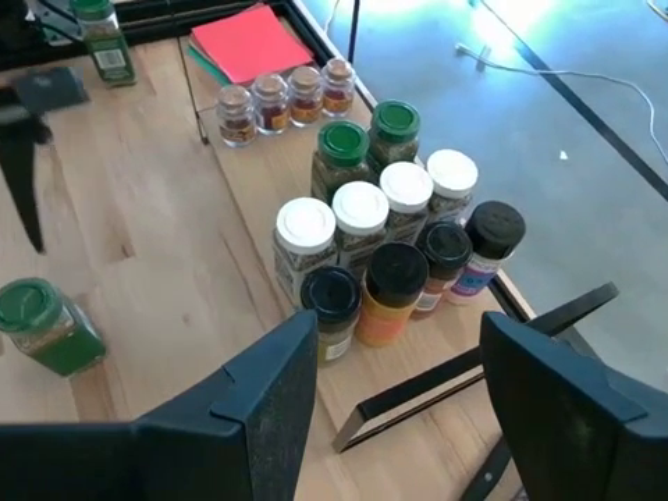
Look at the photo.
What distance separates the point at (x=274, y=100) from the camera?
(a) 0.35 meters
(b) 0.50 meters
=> b
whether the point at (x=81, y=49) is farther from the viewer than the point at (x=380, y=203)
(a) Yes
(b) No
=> a
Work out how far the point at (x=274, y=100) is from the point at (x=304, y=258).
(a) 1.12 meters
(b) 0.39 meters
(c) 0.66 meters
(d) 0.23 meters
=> d
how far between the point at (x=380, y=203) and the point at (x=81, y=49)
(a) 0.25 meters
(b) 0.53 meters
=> b
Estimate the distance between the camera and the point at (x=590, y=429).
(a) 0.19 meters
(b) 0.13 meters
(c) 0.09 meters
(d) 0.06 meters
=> d
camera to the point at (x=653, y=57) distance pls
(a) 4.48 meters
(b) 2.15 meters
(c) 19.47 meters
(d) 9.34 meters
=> b
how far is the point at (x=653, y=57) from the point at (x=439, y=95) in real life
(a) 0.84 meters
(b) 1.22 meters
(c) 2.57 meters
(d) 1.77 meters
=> b
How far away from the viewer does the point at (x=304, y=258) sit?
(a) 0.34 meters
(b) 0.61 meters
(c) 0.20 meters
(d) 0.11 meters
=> a
